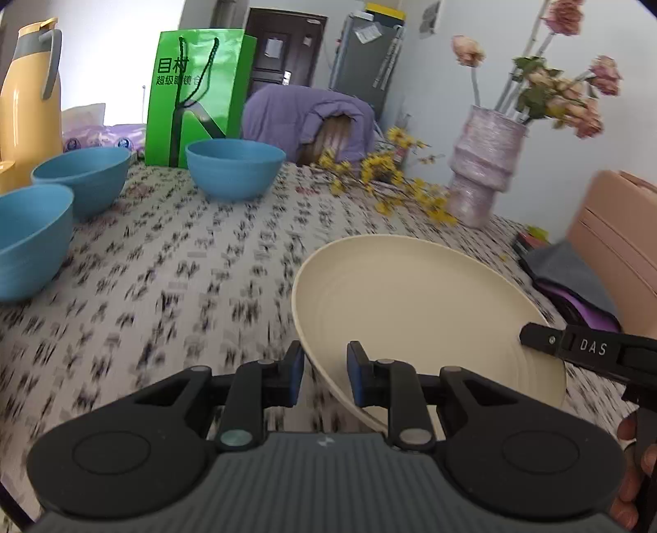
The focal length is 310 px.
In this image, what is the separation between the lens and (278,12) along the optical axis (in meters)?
3.289

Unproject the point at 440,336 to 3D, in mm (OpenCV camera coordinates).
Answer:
(85, 48, 217)

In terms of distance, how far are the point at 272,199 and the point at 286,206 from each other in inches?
1.04

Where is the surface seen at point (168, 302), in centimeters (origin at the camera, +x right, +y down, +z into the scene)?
(-13.3, 2.5, 23.2)

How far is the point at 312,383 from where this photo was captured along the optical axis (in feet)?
0.668

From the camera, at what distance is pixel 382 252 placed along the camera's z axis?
0.819 ft

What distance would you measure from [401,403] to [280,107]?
1.191 meters

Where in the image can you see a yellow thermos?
(25, 107)

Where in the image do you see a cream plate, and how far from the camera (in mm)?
(411, 312), 227 mm

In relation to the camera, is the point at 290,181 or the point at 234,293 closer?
the point at 234,293

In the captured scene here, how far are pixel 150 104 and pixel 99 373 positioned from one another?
50.7 cm

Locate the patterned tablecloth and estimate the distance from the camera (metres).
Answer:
(185, 287), 0.253 metres

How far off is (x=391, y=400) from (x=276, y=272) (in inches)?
9.40

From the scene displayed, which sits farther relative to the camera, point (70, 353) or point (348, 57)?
point (348, 57)

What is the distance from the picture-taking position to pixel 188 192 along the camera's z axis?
1.385 feet

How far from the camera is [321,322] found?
0.607ft

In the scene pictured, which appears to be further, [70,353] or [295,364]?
[70,353]

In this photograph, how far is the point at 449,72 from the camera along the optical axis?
1.402 meters

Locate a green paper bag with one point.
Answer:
[193,94]

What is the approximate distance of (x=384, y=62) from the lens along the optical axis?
7.994 ft

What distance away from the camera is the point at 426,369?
0.194 metres
